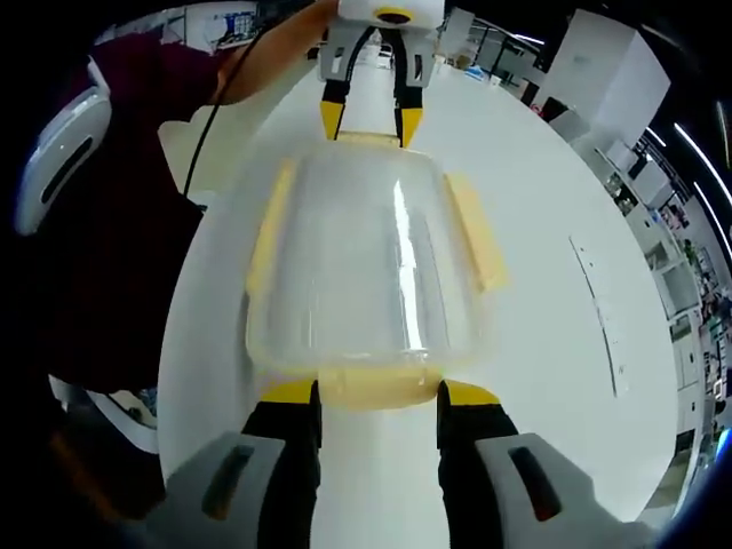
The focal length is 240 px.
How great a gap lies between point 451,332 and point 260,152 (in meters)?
0.35

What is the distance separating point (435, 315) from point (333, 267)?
10.3cm

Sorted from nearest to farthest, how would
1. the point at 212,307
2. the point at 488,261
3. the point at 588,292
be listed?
1. the point at 488,261
2. the point at 212,307
3. the point at 588,292

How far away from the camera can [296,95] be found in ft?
1.40

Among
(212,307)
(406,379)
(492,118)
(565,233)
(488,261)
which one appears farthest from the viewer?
(492,118)

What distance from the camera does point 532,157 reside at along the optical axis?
477 mm

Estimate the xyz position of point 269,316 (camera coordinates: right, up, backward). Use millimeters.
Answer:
(-92, -32, -185)

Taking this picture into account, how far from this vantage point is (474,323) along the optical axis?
0.22m

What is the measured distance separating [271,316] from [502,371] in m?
0.22

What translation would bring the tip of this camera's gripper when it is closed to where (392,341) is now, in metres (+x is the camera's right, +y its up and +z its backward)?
(-0.001, 0.003, -0.068)

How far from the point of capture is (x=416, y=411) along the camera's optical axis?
0.17 m

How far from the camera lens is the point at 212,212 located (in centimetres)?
22.9

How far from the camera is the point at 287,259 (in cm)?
21.4

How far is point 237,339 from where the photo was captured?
17.4 centimetres

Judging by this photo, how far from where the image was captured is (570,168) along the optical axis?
549 millimetres

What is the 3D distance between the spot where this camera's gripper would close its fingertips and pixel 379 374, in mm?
22

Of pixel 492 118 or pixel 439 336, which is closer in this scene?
pixel 439 336

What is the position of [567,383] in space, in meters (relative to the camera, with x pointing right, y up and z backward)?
(0.221, -0.124, -0.201)

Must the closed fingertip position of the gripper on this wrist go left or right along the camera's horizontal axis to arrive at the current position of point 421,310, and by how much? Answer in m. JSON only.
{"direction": "right", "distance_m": 0.026}

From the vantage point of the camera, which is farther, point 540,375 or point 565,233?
point 565,233

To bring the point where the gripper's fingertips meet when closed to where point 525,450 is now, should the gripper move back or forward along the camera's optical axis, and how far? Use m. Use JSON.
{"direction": "back", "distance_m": 0.078}

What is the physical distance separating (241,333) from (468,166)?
402mm

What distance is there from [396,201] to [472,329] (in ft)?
0.53

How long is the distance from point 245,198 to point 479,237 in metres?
0.26

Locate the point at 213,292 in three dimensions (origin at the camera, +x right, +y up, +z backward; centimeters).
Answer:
(-15.6, -1.3, -18.7)

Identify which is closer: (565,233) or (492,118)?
(565,233)

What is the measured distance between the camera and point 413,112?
187 millimetres
